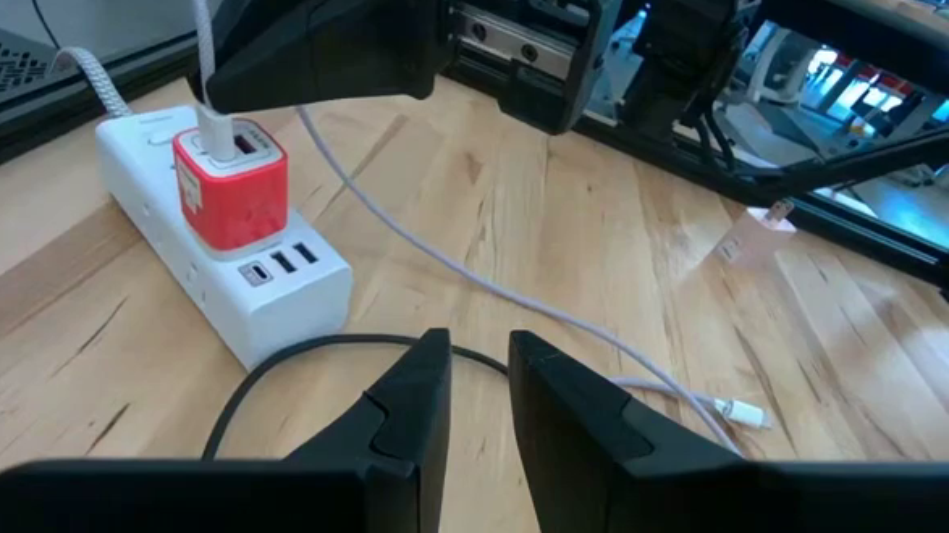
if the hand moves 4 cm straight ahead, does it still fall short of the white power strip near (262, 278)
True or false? True
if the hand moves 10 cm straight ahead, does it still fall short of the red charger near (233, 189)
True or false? False
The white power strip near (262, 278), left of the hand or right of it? left
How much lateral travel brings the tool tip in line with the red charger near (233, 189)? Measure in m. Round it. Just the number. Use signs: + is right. -0.08
